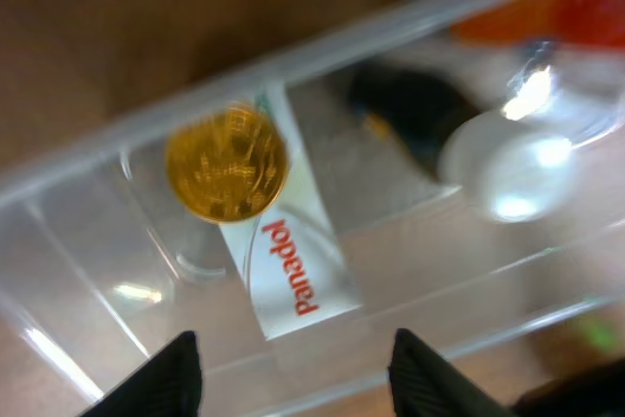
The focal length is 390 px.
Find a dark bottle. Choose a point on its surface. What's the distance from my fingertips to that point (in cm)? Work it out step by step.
Where the fingertips would meet: pixel (295, 350), depth ≈ 9.5 cm
Dark bottle: pixel (407, 98), depth ≈ 13.6 cm
Forward = object depth − fingertip depth = 13.6 − 9.5 = 4.1 cm
Right of the fingertips ≈ 3.9 cm
Down from the fingertips ≈ -7.5 cm
Total distance = √(forward² + right² + down²) = √(4.1² + 3.9² + (-7.5)²) = 9.4 cm
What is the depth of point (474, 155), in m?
0.102
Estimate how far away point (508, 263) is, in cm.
27.1
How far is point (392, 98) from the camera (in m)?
0.143
